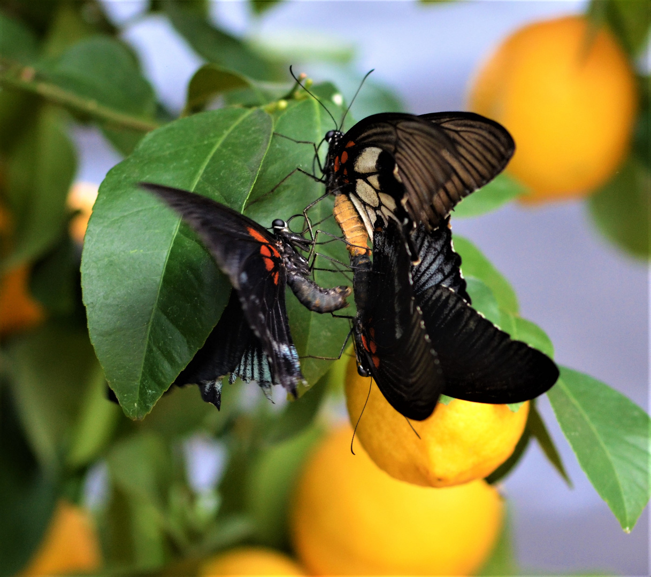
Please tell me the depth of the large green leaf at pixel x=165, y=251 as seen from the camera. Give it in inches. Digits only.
14.1
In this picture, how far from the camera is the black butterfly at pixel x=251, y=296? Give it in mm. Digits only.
328
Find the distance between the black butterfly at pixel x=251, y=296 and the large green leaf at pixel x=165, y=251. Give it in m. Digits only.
0.046
